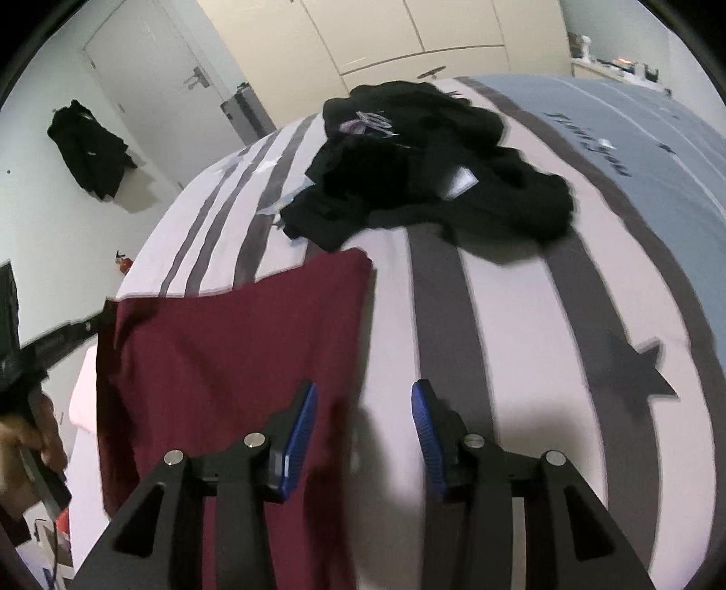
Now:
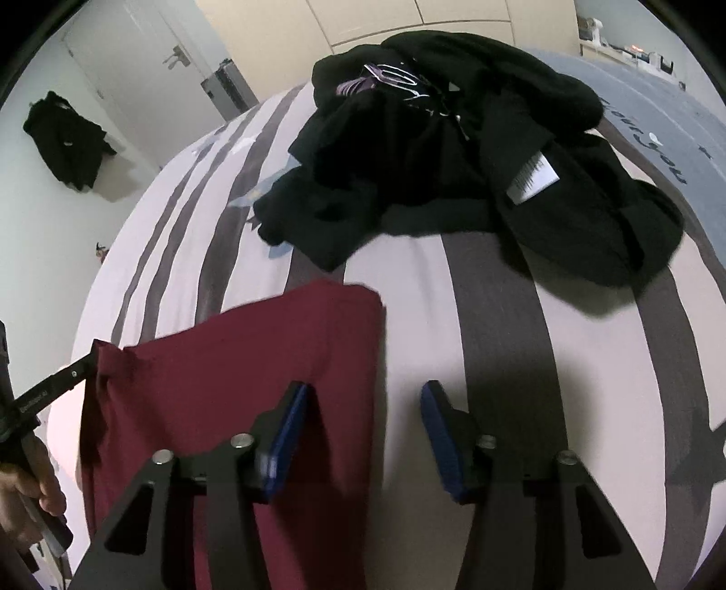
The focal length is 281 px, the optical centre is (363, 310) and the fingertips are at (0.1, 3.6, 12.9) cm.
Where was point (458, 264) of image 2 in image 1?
[415, 245]
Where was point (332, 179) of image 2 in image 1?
[335, 193]
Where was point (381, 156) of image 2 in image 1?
[366, 177]
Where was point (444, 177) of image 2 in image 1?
[410, 189]
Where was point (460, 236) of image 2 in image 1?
[417, 226]
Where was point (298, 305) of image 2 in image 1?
[314, 271]
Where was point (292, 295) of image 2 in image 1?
[311, 264]
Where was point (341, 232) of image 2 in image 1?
[339, 228]
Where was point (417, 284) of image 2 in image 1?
[388, 261]
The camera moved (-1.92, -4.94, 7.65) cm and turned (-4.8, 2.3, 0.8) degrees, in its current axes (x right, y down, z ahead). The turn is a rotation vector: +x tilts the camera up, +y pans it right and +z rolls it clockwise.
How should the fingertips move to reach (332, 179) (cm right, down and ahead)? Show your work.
Match in image 1: (335, 193)
Lens distortion: too large to triangulate
Estimated depth: about 16.2 cm
Right of the camera: about -1.9 cm
Down from the camera: about -8.2 cm
From the fingertips = (right, down, depth) - fingertips = (-1.9, -8.2, 16.2) - (0.1, 3.6, 12.9) = (-2.0, -11.8, 3.3) cm
Between the fingers? no
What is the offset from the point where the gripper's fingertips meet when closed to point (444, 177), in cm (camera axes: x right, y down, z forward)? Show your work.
Match in image 1: (410, 189)
Lens distortion: too large to triangulate
Estimated depth: about 15.1 cm
Right of the camera: about 4.9 cm
Down from the camera: about -8.0 cm
From the fingertips = (right, down, depth) - fingertips = (4.9, -8.0, 15.1) - (0.1, 3.6, 12.9) = (4.8, -11.6, 2.2) cm
Between the fingers? no
